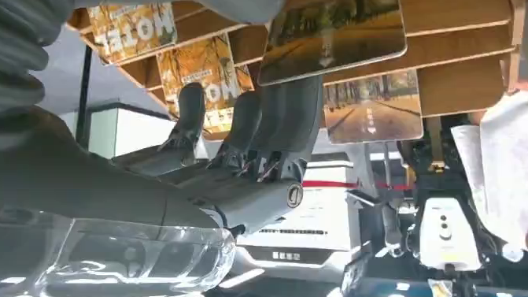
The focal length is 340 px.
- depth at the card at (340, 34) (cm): 13.6
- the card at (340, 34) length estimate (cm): 5.7
